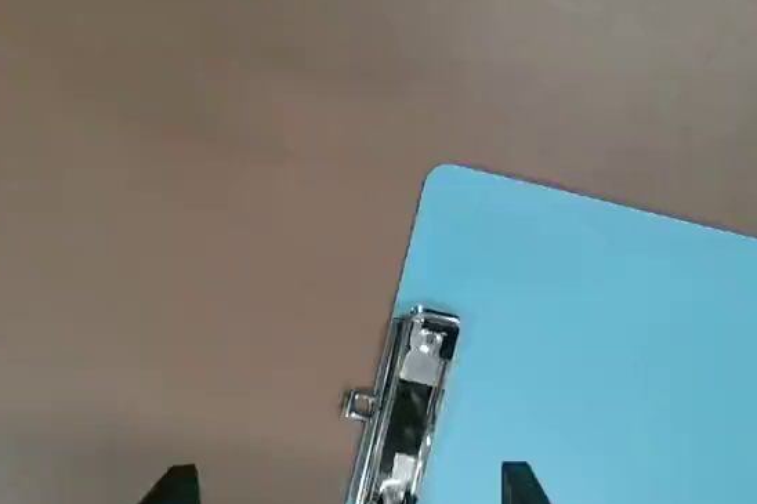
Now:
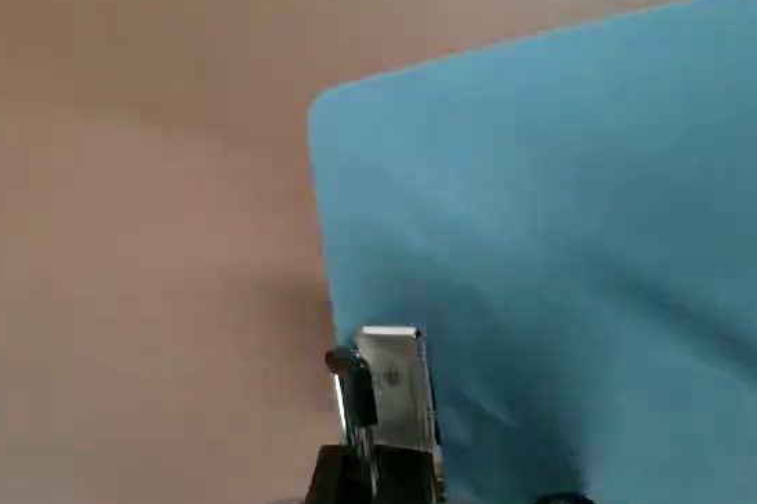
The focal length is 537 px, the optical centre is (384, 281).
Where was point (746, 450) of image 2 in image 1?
out of view
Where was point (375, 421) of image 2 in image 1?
moved
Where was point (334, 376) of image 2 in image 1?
moved
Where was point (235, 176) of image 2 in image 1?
[138, 359]
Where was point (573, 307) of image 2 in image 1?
out of view
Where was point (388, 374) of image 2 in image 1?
moved
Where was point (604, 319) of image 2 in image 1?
out of view
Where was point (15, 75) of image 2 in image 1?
out of view
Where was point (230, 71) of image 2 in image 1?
[142, 256]
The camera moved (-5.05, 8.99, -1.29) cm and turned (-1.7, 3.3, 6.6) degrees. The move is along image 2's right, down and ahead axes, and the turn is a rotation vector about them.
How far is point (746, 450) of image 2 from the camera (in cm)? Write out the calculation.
Same point in image 1: out of view, so can't triangulate
Depth by eye ≈ 11.1 cm
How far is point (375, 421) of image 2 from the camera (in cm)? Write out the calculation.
Same point in image 1: it moved, so can't triangulate
Depth by eye ≈ 13.2 cm
